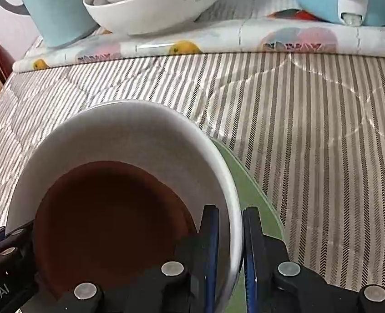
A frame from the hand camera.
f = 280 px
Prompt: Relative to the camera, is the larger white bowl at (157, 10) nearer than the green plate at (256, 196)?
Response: Nope

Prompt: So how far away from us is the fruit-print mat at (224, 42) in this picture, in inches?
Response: ~10.9 in

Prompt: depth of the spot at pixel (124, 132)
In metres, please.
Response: ~0.145 m

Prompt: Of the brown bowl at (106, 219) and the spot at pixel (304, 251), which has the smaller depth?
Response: The brown bowl at (106, 219)

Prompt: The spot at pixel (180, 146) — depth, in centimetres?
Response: ~12.8 cm

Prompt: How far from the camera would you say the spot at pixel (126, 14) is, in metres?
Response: ~0.270 m

